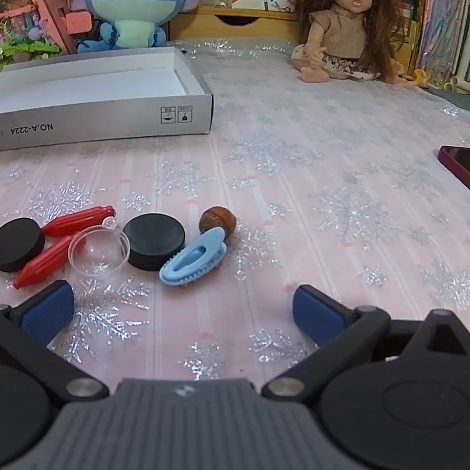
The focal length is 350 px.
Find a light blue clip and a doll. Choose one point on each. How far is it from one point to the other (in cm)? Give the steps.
Light blue clip: at (204, 253), depth ≈ 17.2 cm
Doll: at (346, 6), depth ≈ 43.5 cm
Difference in the image plane ≈ 41.3 cm
Depth difference = 43.5 - 17.2 = 26.3 cm
Distance = √(difference in the image plane² + depth difference²) = √(41.3² + 26.3²) = 49.0 cm
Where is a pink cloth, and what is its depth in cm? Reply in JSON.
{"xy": [338, 191], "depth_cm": 23.2}
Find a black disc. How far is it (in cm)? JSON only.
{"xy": [18, 241], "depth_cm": 16.9}
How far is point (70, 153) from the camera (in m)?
0.265
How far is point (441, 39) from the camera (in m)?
0.510
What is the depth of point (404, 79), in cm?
46.9
